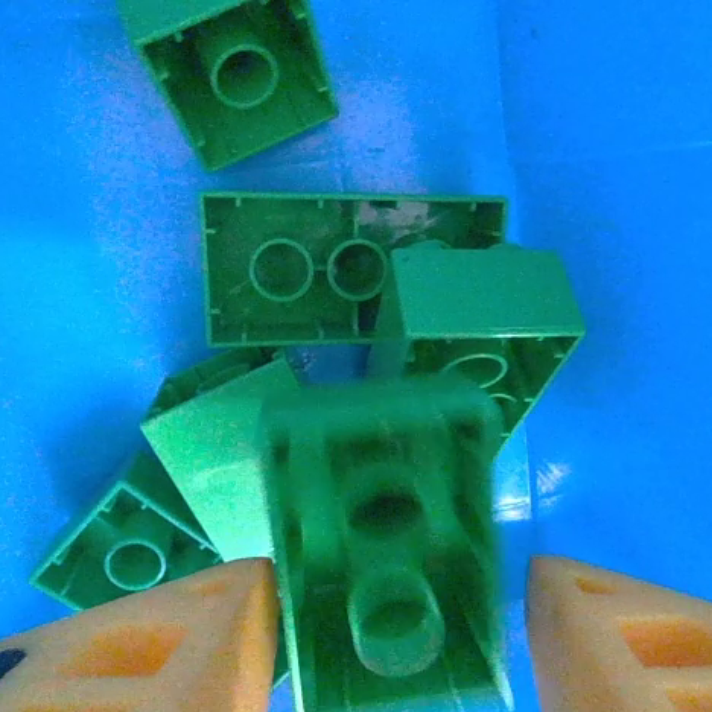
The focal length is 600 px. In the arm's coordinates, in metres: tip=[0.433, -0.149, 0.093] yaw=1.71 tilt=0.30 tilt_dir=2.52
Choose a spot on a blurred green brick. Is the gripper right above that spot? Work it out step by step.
Blurred green brick: at (387, 548)
Spot straight below the gripper: (399, 590)
Error right in the image ~ -0.003 m
Error up in the image ~ 0.013 m
Image right, in the arm's axes = (cos(yaw), sin(yaw)) = (cos(1.71), sin(1.71)) = (-0.139, 0.990)
Image up, in the arm's axes = (-sin(yaw), cos(yaw)) = (-0.990, -0.139)
Move = error right * image right + error up * image up = -0.003 * (-0.139, 0.990) + 0.013 * (-0.990, -0.139) = (-0.012, -0.005) m
Goal = tip + move = (0.433, -0.149) + (-0.012, -0.005) = (0.421, -0.154) m
Distance to move = sqrt((-0.012)**2 + (-0.005)**2) = 0.013 m
Lined up (within 0.02 m)? 0.013 < 0.02, so yes
